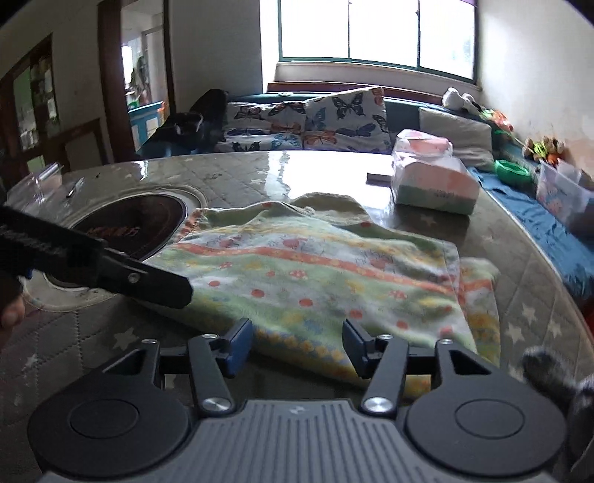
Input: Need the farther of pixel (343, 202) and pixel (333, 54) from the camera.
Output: pixel (333, 54)
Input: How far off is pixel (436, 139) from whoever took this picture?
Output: 18.4 inches
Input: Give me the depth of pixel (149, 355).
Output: 2.9 inches
